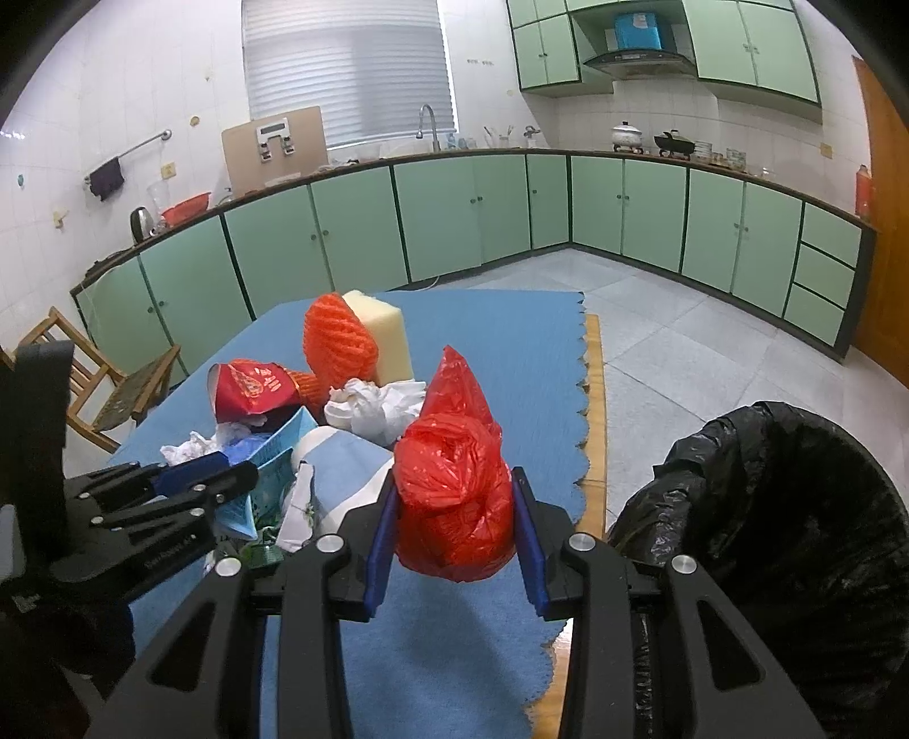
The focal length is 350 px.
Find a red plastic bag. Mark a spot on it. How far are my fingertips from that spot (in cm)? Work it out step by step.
Where the fingertips would meet: pixel (458, 483), depth ≈ 12.9 cm
Red plastic bag: pixel (455, 524), depth ≈ 9.5 cm
Forward = object depth − fingertip depth = 9.5 − 12.9 = -3.4 cm
Right of the fingertips ≈ -0.1 cm
Down from the fingertips ≈ 0.3 cm
Straight-line distance = √(forward² + right² + down²) = √((-3.4)² + (-0.1)² + 0.3²) = 3.4 cm
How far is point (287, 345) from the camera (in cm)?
44.7
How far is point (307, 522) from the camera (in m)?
0.170
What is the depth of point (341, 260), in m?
1.615
